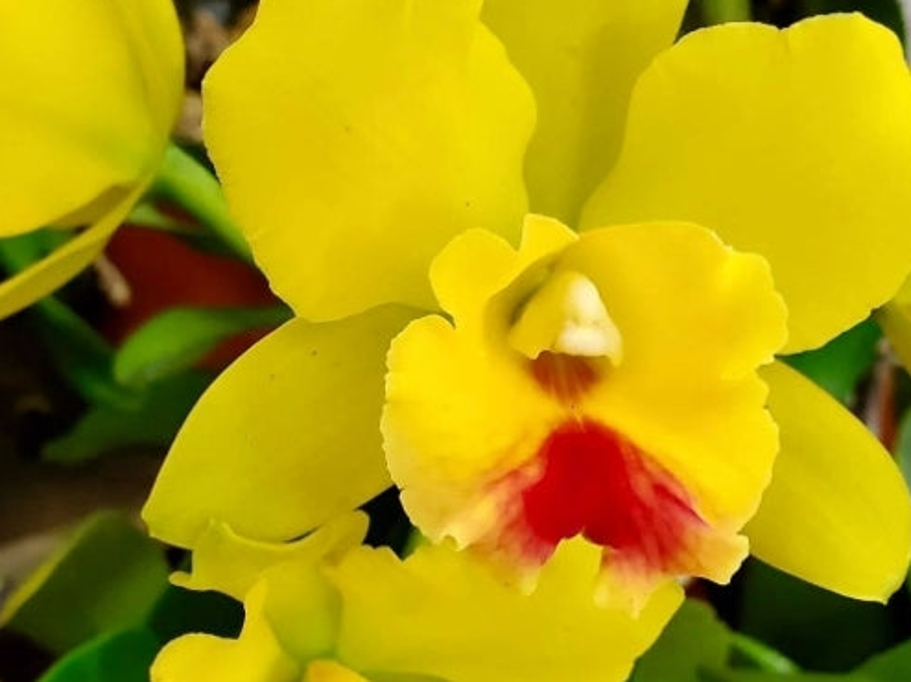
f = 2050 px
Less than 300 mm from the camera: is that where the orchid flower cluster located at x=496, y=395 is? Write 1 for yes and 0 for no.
1

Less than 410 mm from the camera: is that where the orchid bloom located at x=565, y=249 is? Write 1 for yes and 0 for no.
1

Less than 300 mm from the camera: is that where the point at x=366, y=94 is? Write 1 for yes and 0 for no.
1

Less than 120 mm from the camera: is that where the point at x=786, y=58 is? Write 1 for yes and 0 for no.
0

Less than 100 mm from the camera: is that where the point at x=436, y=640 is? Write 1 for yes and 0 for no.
0

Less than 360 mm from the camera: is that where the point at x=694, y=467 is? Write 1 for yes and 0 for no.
1

